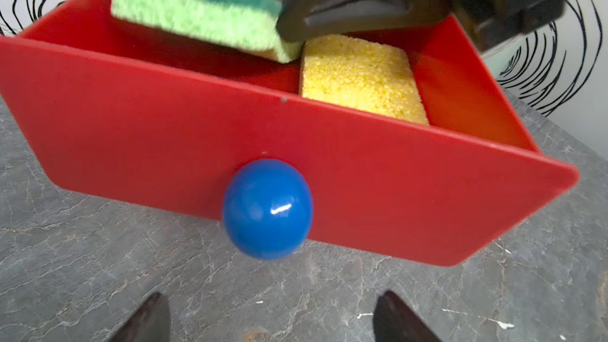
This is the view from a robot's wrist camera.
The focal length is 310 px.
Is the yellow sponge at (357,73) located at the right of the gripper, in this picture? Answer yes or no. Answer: Yes.
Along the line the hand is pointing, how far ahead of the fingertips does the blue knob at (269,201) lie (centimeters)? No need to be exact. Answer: 1 centimeter.
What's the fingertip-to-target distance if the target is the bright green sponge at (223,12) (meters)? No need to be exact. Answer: 0.11 meters.
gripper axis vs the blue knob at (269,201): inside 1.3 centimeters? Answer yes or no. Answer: No.
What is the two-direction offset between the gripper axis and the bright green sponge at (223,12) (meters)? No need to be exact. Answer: Go 0.02 meters left and 0.07 meters up.
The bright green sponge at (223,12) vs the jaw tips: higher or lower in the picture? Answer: In the picture, the bright green sponge at (223,12) appears higher than the jaw tips.
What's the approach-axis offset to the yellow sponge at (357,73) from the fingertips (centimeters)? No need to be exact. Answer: 12 centimeters.
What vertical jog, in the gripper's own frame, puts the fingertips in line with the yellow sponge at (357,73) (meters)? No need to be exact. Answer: You'd move 0.03 meters up.
